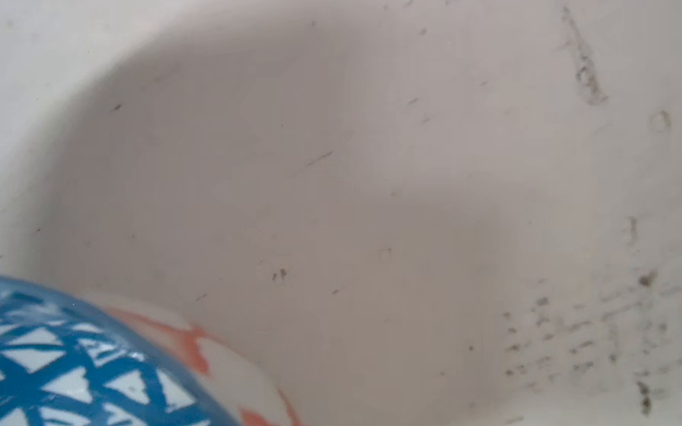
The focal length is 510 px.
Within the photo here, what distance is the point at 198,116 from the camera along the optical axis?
0.448 ft

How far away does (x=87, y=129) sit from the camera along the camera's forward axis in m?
0.146

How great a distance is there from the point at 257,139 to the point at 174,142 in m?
0.024

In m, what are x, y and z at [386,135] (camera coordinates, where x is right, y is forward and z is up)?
(0.011, 0.123, 0.017)

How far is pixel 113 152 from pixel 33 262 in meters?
0.041

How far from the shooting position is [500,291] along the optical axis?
0.381ft

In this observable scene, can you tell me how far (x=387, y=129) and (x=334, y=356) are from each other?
5.3 cm

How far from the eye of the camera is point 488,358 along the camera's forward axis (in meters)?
0.116

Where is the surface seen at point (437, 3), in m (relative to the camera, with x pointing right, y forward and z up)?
(0.022, 0.120, 0.044)

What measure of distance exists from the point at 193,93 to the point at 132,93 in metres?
0.018

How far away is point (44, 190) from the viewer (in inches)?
5.89

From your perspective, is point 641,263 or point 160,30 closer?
point 641,263

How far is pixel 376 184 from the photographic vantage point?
12.4cm

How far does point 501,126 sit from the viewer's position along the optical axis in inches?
4.58

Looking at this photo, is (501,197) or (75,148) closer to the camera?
(501,197)

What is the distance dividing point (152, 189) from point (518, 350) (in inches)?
3.97

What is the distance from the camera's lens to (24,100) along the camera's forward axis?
0.152 metres

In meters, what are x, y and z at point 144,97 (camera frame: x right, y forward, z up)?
(-0.052, 0.141, 0.028)

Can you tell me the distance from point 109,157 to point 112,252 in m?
0.024

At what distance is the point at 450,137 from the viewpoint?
11.9 cm

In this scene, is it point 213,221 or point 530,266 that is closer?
point 530,266
